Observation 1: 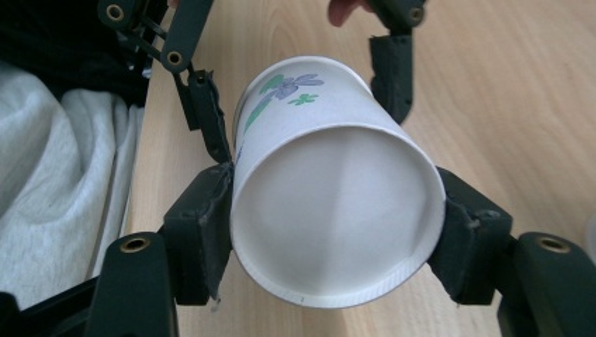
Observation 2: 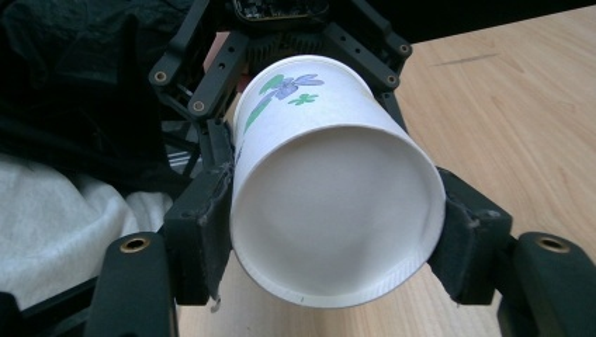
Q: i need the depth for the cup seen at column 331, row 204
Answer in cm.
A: ~7.7 centimetres
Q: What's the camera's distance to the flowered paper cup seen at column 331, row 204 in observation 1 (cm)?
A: ~7.6 centimetres
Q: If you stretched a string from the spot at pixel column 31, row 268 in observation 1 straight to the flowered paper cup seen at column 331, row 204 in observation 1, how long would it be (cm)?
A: ~18.5 centimetres
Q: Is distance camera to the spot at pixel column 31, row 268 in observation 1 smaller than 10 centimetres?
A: no
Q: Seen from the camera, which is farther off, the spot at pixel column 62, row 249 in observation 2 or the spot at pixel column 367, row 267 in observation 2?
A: the spot at pixel column 62, row 249 in observation 2
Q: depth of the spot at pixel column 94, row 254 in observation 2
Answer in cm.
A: ~24.5 centimetres
